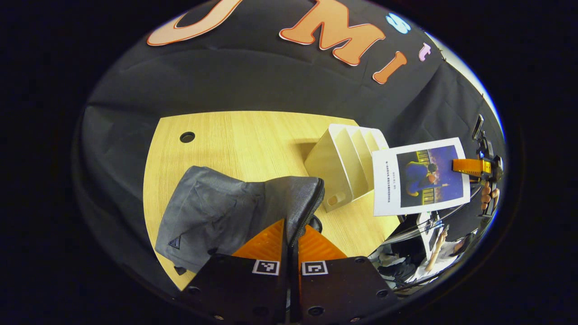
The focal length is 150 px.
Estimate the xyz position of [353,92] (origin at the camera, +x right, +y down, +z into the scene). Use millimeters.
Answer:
(345, -440, 626)

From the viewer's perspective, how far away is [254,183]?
0.38m

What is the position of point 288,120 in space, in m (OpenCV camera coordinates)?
(0.000, -0.240, 0.656)

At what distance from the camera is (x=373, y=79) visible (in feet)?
1.74

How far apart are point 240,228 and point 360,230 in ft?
1.40

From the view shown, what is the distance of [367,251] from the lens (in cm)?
40.1

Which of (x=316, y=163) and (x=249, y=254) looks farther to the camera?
(x=316, y=163)

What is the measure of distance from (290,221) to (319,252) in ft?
0.15

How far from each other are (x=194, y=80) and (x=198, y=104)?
0.13 metres

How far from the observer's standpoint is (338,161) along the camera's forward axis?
0.38 m

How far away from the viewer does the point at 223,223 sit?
11.83 inches

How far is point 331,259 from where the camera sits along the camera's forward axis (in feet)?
0.24

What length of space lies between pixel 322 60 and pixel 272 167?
497 mm

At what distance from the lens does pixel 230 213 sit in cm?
32.3

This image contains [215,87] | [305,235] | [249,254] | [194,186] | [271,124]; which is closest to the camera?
[249,254]

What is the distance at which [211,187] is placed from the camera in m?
0.34

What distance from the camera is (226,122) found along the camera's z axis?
52.5cm

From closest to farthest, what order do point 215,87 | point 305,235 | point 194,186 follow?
point 305,235
point 194,186
point 215,87

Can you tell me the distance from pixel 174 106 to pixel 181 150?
8.56 inches

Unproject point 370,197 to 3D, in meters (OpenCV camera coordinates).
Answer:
(0.371, 0.167, 0.562)

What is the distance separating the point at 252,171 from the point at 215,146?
167mm

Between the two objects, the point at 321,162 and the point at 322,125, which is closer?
the point at 321,162

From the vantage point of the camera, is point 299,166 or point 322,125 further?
point 322,125
